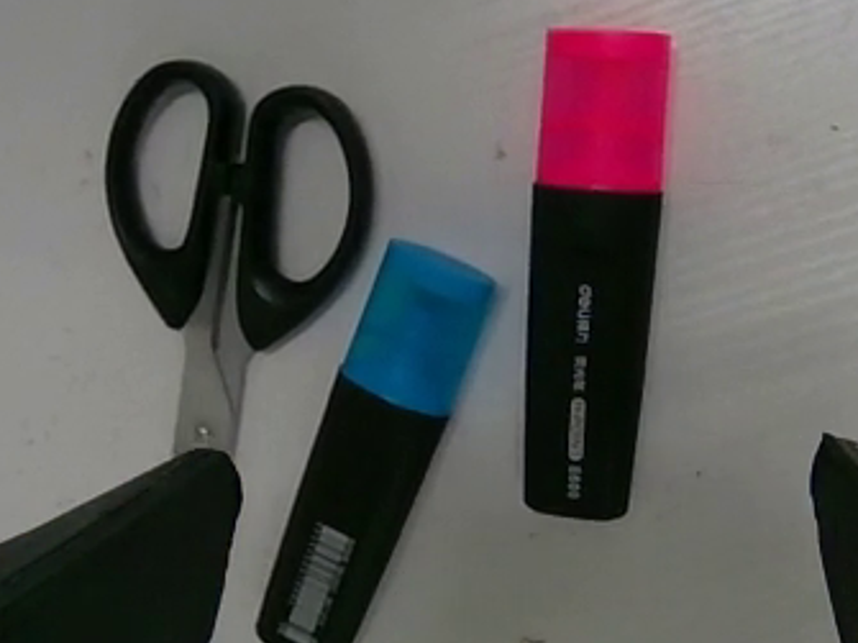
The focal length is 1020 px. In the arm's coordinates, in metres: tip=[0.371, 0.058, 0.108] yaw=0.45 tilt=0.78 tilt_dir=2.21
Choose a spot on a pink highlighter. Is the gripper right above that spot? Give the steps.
Pink highlighter: at (600, 154)
Where the gripper would land: (595, 388)
Offset right in the image ≈ 0.002 m
Offset up in the image ≈ 0.049 m
Image right, in the arm's axes = (cos(yaw), sin(yaw)) = (cos(0.45), sin(0.45)) = (0.900, 0.435)
Image up, in the arm's axes = (-sin(yaw), cos(yaw)) = (-0.435, 0.900)
Move = offset right * image right + offset up * image up = 0.002 * (0.900, 0.435) + 0.049 * (-0.435, 0.900) = (-0.020, 0.045) m
New position = tip + move = (0.371, 0.058) + (-0.020, 0.045) = (0.351, 0.103) m
Length of the move = sqrt((-0.020)^2 + 0.045^2) = 0.049 m
Lined up (within 0.02 m)? 0.049 >= 0.02, so no
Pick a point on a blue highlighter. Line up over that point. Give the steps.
Blue highlighter: at (426, 313)
Where the gripper would land: (595, 388)
Offset right in the image ≈ -0.036 m
Offset up in the image ≈ 0.016 m
Image right, in the arm's axes = (cos(yaw), sin(yaw)) = (cos(0.45), sin(0.45)) = (0.900, 0.435)
Image up, in the arm's axes = (-sin(yaw), cos(yaw)) = (-0.435, 0.900)
Move = offset right * image right + offset up * image up = -0.036 * (0.900, 0.435) + 0.016 * (-0.435, 0.900) = (-0.039, -0.001) m
New position = tip + move = (0.371, 0.058) + (-0.039, -0.001) = (0.332, 0.057) m
Length of the move = sqrt((-0.039)^2 + (-0.001)^2) = 0.039 m
Lined up to begin with (within 0.02 m)? 0.039 >= 0.02, so no
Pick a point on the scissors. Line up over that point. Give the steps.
Scissors: at (221, 288)
Where the gripper would land: (595, 388)
Offset right in the image ≈ -0.090 m
Offset up in the image ≈ 0.021 m
Image right, in the arm's axes = (cos(yaw), sin(yaw)) = (cos(0.45), sin(0.45)) = (0.900, 0.435)
Image up, in the arm's axes = (-sin(yaw), cos(yaw)) = (-0.435, 0.900)
Move = offset right * image right + offset up * image up = -0.090 * (0.900, 0.435) + 0.021 * (-0.435, 0.900) = (-0.090, -0.020) m
New position = tip + move = (0.371, 0.058) + (-0.090, -0.020) = (0.281, 0.038) m
Length of the move = sqrt((-0.090)^2 + (-0.020)^2) = 0.092 m
Lined up to begin with (within 0.02 m)? 0.092 >= 0.02, so no
